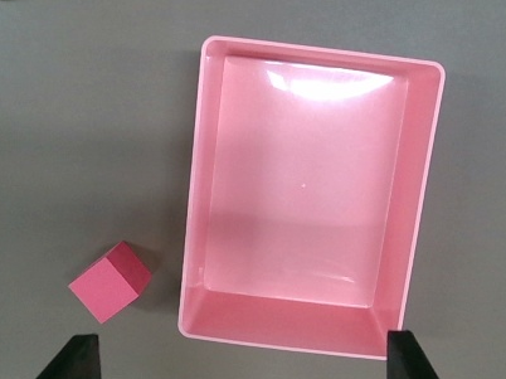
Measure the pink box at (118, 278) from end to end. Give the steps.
Physical size ≈ 8.0 cm
Endpoints: (85, 304), (140, 261)
Size in pixels = √((140 - 85)² + (304 - 261)²) = 70 px
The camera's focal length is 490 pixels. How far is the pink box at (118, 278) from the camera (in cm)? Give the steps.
Depth = focal length · physical size / size in pixels = 490 · 8.0 / 70 = 56.0 cm
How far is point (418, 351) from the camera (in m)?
0.133
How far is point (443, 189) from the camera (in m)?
0.594
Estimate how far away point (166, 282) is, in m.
0.625
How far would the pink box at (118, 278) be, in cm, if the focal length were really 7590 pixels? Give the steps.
Depth = focal length · physical size / size in pixels = 7590 · 8.0 / 70 = 867.4 cm
